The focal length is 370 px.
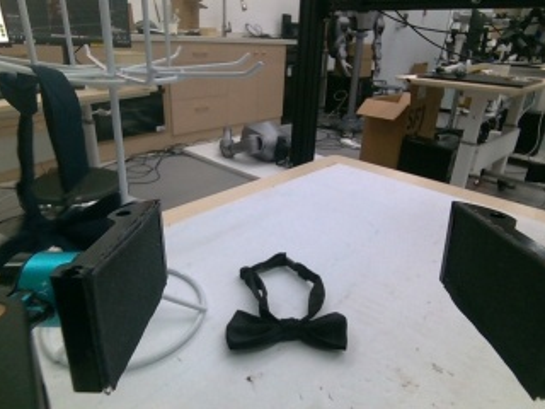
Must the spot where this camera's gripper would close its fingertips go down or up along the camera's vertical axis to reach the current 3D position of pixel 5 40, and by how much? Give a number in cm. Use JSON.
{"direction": "up", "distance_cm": 64.5}

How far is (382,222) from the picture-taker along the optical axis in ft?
1.694

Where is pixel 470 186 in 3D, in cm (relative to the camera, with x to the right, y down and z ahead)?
(130.6, -11.8, 244.1)

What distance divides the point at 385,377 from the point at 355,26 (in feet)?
11.673

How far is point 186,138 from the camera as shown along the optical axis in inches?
118.45

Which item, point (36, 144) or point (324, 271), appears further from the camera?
point (36, 144)

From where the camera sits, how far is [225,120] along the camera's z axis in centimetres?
322.2

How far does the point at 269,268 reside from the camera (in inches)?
15.75

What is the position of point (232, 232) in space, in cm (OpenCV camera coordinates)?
(-5.1, 3.6, 46.9)

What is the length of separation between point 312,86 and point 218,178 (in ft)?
3.497

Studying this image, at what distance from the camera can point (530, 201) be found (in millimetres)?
2263

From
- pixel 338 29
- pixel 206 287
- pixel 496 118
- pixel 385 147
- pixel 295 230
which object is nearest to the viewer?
pixel 206 287

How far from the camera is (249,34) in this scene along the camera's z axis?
3.463 m

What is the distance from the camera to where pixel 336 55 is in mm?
3537

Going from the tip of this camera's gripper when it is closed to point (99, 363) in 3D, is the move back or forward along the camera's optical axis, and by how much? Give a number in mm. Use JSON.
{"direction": "back", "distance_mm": 48}

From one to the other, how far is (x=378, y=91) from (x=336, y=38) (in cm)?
73.6

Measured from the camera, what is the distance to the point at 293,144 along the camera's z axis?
1642 millimetres

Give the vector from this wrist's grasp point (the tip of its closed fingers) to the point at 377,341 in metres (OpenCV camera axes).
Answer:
(0.080, 0.108, 0.197)

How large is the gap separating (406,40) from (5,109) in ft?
14.903

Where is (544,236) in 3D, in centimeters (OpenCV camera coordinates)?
(36.8, 4.3, 50.2)

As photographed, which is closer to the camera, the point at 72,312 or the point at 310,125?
the point at 72,312

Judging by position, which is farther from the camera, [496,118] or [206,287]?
[496,118]

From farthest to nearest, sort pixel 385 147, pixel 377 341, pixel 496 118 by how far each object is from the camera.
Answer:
pixel 496 118 > pixel 385 147 > pixel 377 341

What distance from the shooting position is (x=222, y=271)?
1.286 ft

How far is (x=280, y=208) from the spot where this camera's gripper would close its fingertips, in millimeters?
425

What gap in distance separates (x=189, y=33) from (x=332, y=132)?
1.620m

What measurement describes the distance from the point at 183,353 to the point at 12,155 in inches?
67.40
